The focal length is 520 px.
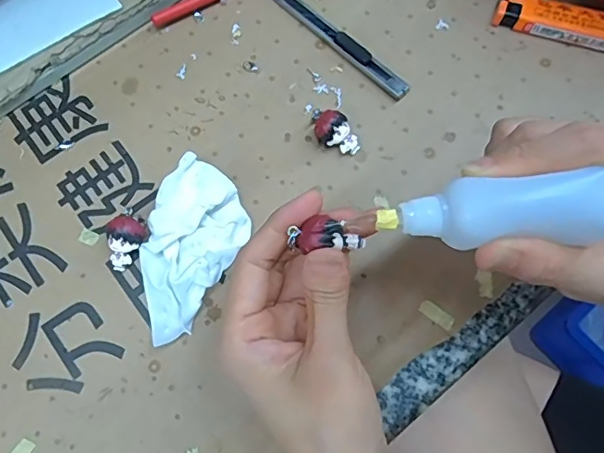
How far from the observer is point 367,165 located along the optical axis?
0.312 metres

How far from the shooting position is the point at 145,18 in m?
0.322

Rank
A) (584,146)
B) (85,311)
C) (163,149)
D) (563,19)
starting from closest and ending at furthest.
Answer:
(584,146) → (85,311) → (163,149) → (563,19)

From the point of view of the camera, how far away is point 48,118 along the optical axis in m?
0.306

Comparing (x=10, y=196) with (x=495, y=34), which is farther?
(x=495, y=34)

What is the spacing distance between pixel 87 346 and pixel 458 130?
0.248m

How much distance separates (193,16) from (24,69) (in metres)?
0.113

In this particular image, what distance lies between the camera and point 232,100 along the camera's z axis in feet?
1.052

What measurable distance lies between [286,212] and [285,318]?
0.181ft

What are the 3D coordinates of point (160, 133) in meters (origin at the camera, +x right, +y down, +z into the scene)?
(-0.087, -0.057, 0.308)

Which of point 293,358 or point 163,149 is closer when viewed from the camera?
point 293,358

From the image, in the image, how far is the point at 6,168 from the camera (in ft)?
0.964

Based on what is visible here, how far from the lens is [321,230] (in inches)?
8.83

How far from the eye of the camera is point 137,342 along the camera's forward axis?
268mm

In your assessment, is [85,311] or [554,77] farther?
[554,77]

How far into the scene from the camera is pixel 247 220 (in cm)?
28.2

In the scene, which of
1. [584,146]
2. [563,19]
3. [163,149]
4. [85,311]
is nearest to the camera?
[584,146]

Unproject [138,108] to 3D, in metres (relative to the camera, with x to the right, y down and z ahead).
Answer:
(-0.102, -0.074, 0.313)

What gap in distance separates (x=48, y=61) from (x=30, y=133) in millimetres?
45

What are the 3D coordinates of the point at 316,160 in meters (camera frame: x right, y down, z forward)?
(0.008, -0.039, 0.309)

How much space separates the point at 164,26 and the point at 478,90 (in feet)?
0.668

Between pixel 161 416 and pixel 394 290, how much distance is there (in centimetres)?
13.9

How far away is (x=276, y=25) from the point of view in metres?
0.340
